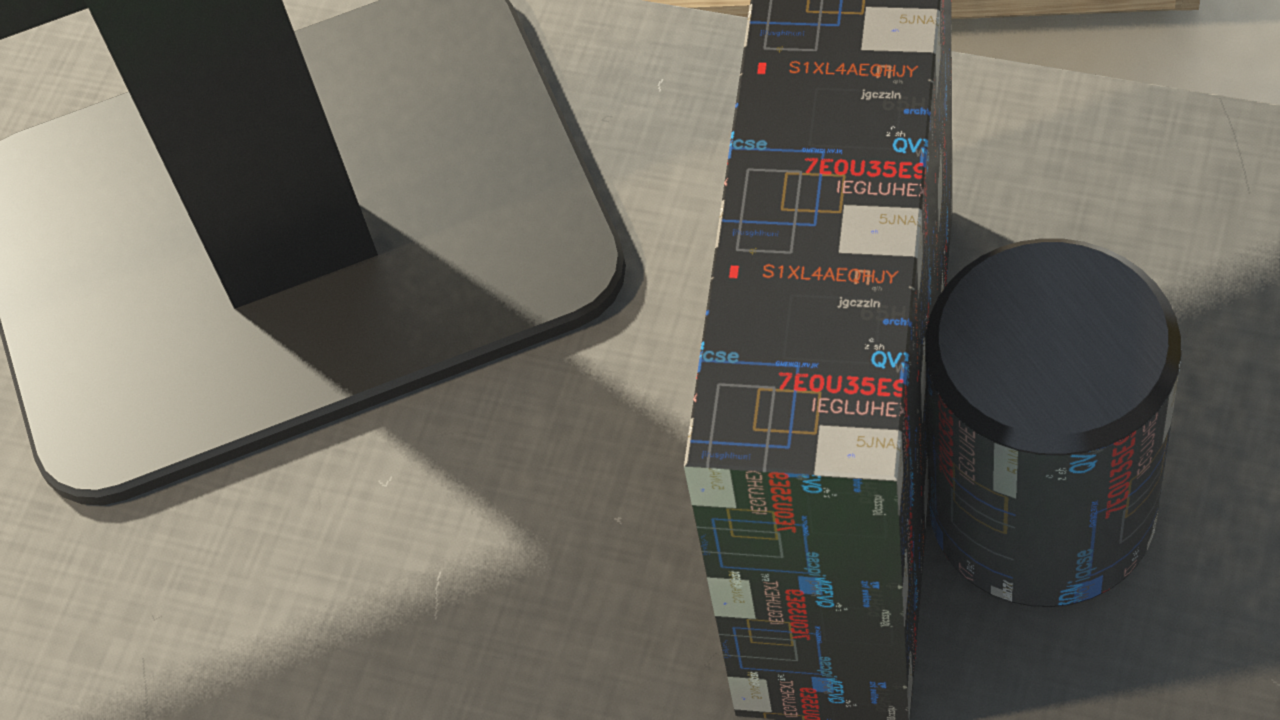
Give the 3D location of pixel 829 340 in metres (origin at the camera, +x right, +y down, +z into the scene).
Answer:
(0.050, -0.005, 0.635)

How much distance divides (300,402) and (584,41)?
0.612ft

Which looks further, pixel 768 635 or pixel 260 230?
pixel 260 230

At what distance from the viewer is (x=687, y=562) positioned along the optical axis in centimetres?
79.4

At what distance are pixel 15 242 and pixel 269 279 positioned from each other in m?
0.106

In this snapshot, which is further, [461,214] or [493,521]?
[461,214]

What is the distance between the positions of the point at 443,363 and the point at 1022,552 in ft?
0.718

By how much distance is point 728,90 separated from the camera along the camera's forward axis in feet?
2.932

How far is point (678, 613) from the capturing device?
0.785 meters

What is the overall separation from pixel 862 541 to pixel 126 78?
277mm

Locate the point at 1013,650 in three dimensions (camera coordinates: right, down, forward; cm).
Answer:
(12.0, 9.3, 76.4)

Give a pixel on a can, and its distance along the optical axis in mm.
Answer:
(1048, 418), 681 mm

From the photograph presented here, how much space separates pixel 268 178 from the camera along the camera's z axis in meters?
0.805

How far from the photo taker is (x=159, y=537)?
822mm

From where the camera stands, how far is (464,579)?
2.625 ft

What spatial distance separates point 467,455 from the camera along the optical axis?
82.5 cm

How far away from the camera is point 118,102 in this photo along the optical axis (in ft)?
2.991

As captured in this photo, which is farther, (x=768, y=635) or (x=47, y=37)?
(x=47, y=37)
